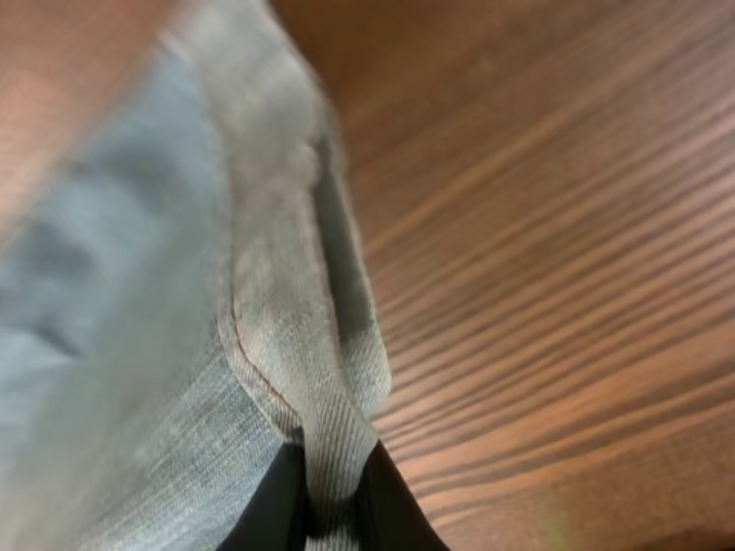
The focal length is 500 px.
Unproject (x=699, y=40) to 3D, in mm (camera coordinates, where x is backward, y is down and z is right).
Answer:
(-155, -71, 100)

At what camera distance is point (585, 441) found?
226 mm

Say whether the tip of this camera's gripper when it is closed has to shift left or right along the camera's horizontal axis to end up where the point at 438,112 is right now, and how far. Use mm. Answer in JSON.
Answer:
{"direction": "right", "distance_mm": 30}

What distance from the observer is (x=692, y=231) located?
18.1 cm

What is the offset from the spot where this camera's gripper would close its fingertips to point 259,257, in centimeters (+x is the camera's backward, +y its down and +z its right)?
(-9.6, -4.1, -3.6)

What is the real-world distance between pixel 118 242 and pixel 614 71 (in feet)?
0.64

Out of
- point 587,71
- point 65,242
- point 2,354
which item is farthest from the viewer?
point 2,354

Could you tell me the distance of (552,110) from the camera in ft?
0.55

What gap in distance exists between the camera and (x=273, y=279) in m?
0.19

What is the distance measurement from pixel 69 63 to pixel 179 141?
49 millimetres

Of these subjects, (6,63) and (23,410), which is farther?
(23,410)

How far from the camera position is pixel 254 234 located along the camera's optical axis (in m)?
0.19

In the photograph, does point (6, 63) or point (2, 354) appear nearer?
point (6, 63)

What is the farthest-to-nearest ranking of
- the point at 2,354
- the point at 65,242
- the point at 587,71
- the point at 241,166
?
the point at 2,354
the point at 65,242
the point at 241,166
the point at 587,71

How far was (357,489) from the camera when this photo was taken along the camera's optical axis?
7.9cm

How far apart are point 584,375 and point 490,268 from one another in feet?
0.21

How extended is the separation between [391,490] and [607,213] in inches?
5.82

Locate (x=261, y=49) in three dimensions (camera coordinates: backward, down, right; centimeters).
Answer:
(-16.5, -7.6, -3.6)

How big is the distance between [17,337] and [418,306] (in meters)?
0.19

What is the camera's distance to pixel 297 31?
0.537 ft

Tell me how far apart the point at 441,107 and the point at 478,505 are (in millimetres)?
192

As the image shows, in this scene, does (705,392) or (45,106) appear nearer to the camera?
(45,106)

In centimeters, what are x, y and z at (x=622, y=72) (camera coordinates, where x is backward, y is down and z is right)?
(-16.1, -6.4, 8.0)

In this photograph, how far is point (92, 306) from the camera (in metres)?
0.21

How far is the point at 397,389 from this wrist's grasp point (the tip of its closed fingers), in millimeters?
131

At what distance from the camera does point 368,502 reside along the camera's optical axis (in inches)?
2.69

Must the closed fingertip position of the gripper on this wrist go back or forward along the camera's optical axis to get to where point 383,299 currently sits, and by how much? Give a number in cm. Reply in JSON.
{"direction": "forward", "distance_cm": 11.0}
